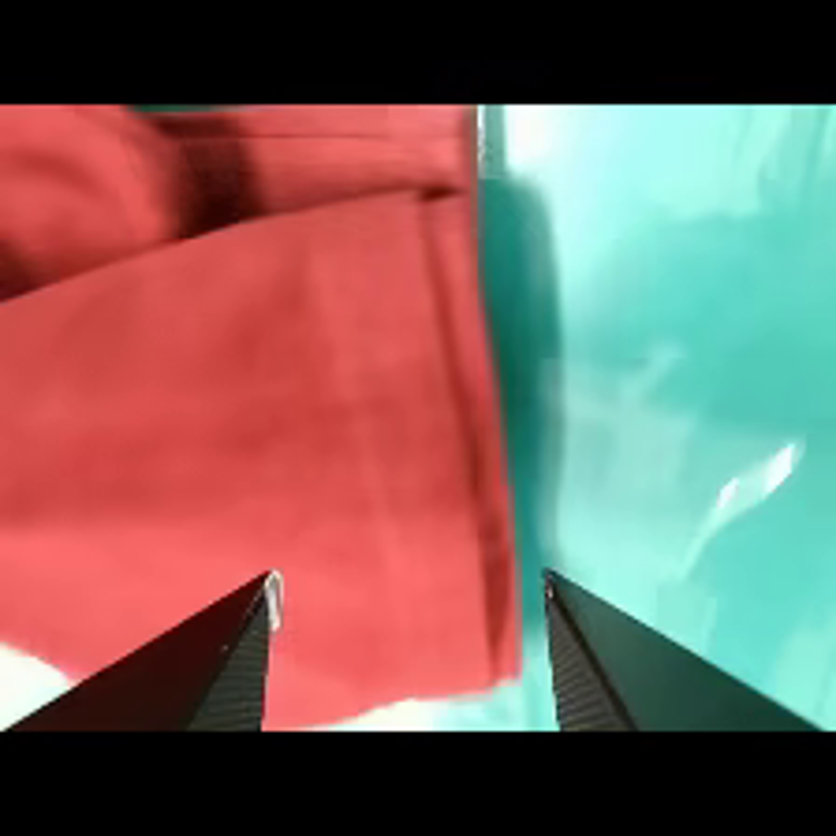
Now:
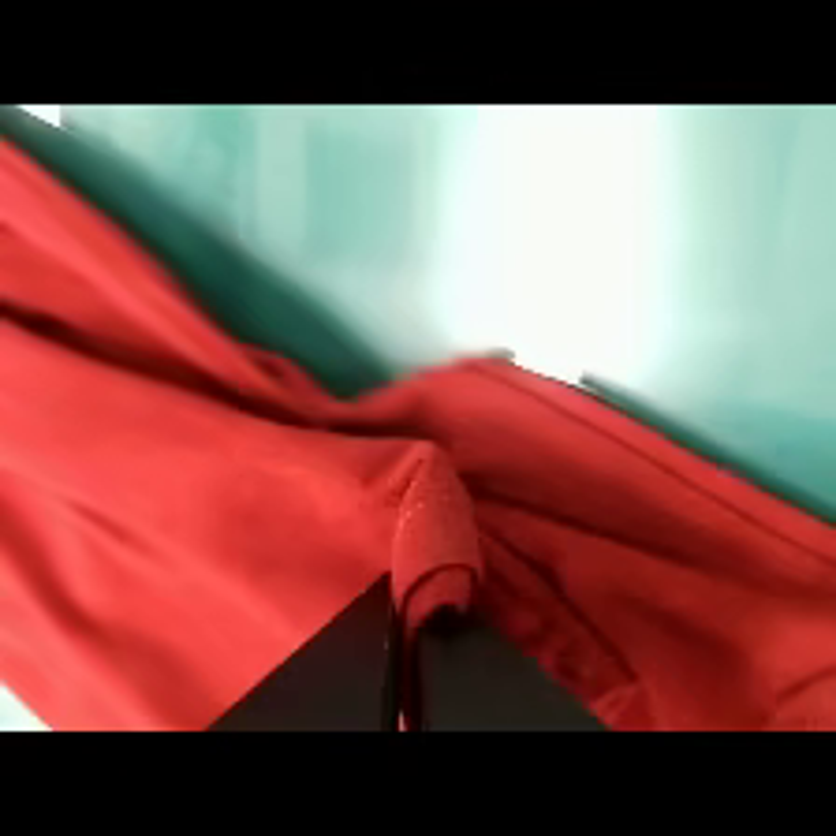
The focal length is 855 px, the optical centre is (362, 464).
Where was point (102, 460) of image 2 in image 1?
out of view
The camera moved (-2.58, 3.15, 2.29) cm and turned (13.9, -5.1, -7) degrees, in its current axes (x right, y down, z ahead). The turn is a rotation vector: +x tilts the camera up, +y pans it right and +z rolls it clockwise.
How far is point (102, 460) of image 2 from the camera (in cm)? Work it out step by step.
Same point in image 1: out of view, so can't triangulate
Depth: about 21.5 cm
